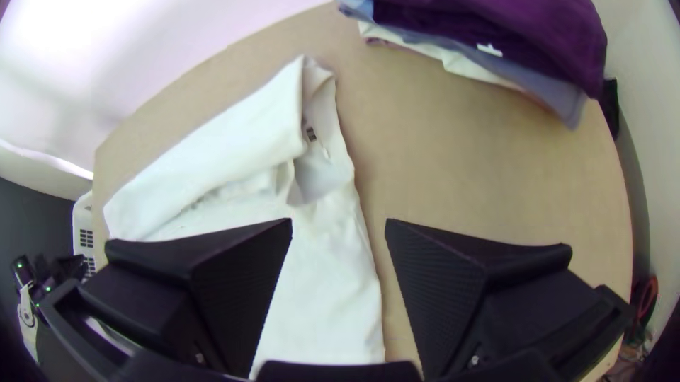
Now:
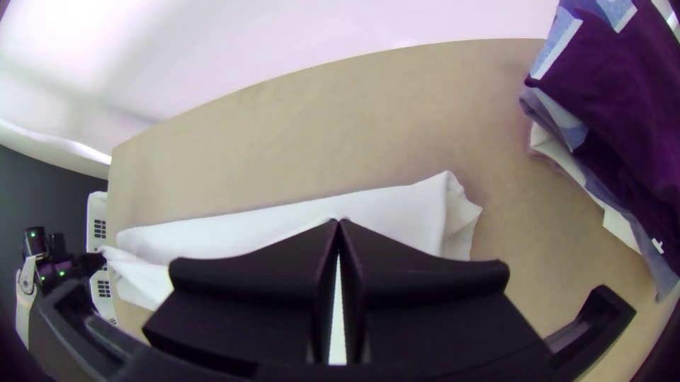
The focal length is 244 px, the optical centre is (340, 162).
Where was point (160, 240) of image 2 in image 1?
[140, 181]
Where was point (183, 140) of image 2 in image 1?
[160, 108]
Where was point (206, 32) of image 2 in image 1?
[176, 32]
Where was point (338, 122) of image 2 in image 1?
[256, 62]
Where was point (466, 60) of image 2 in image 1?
[330, 12]
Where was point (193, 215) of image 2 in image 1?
[167, 151]
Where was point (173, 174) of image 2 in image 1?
[153, 133]
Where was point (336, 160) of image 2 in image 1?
[254, 81]
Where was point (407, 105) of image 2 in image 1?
[293, 43]
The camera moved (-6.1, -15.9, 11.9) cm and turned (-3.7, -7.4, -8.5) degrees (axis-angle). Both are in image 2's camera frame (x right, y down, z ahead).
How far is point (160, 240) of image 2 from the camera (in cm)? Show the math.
In image 1: (140, 181)
Lens distortion: too large to triangulate
Depth by eye ≈ 28.4 cm
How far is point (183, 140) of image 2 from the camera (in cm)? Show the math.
In image 1: (160, 108)
Lens distortion: too large to triangulate
Depth by eye ≈ 32.3 cm
